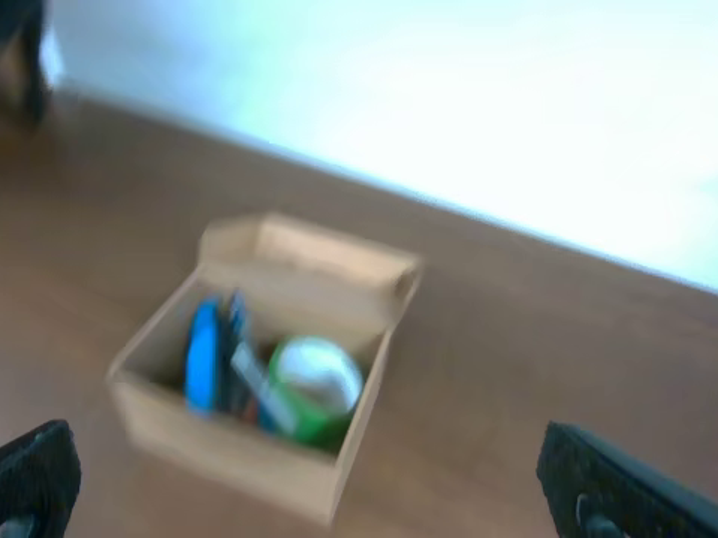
<question>Compute the norm of the vector from the point at (712, 53) to the point at (359, 115). (in millimetres) Number only.</question>
<answer>421</answer>
<question>In this picture, how far from the camera is the point at (359, 115) in millimetres? Number only.</question>
<answer>744</answer>
<question>What is the distance between the camera and the point at (50, 499) in millimetres? Number only.</question>
<answer>80</answer>
